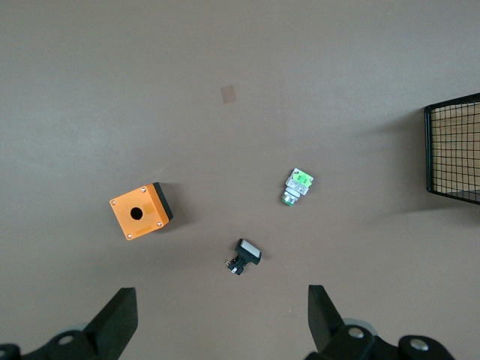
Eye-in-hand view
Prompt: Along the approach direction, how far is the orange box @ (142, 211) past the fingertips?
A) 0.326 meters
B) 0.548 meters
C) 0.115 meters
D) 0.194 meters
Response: A)

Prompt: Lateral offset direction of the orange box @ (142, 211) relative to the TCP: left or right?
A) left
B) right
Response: A)

